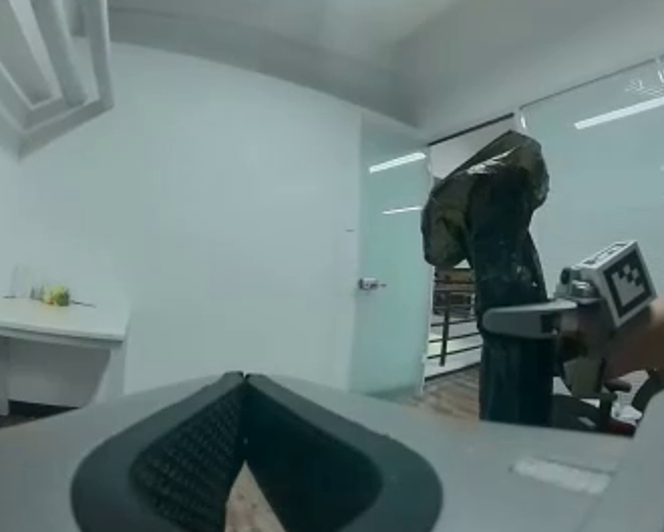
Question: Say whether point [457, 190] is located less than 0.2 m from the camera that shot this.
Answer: no

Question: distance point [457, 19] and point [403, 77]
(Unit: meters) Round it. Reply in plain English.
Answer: I get 0.9 m.

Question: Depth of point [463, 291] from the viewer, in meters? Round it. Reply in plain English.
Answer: Maybe 4.3 m.

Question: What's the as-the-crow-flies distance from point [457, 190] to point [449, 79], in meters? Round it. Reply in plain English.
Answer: Looks like 3.0 m.

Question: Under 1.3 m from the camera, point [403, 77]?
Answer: no

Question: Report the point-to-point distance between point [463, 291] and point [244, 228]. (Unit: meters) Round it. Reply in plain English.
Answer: Straight line: 3.4 m.

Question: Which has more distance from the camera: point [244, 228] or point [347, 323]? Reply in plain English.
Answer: Probably point [347, 323].

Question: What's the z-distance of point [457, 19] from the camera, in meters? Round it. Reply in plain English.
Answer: That's 2.4 m.

